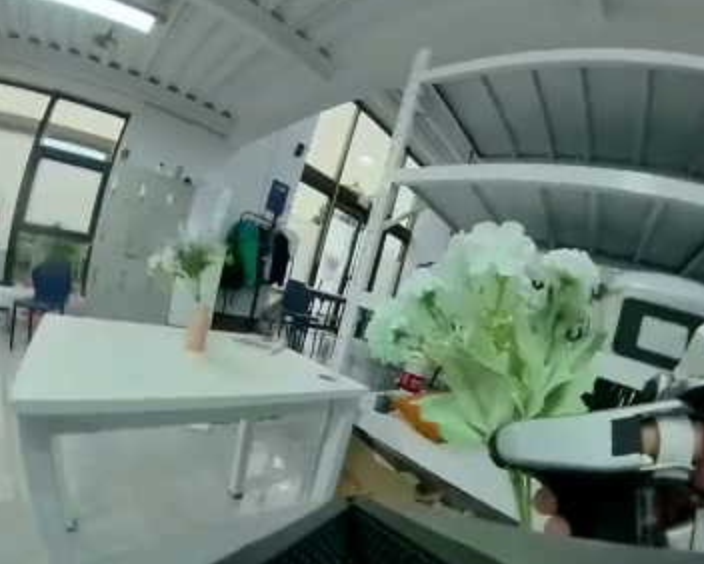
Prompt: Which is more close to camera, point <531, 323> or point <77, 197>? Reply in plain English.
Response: Between point <531, 323> and point <77, 197>, the one that comes first in depth is point <531, 323>.

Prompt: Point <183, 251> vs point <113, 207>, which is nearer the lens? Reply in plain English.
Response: Checking point <183, 251> against point <113, 207>, the one with less depth is point <183, 251>.

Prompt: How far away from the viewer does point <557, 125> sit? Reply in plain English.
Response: Seen from the camera, point <557, 125> lies at a depth of 106 centimeters.

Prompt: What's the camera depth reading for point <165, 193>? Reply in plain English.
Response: From the viewpoint of this photo, point <165, 193> is 304 centimeters away.

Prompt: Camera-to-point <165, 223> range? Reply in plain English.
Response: The depth at point <165, 223> is 307 centimeters.

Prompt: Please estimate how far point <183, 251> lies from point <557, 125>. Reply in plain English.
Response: The real-world distance between point <183, 251> and point <557, 125> is approximately 139 centimeters.

